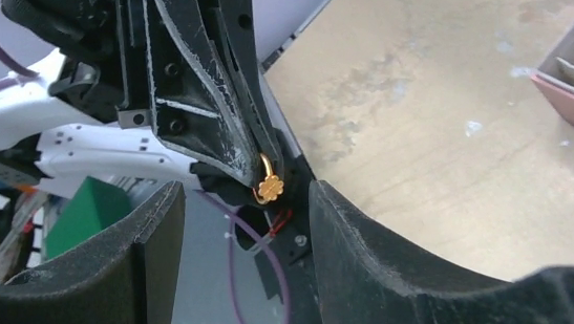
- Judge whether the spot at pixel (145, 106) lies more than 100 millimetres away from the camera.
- Yep.
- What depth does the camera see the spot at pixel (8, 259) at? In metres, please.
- 1.555 metres.
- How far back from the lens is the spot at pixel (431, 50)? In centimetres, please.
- 54.1 centimetres.
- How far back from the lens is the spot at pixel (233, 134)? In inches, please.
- 7.4 inches.
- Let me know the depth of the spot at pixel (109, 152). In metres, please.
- 0.506 metres.
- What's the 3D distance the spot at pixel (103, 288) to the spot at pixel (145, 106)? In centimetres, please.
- 18.9 centimetres.
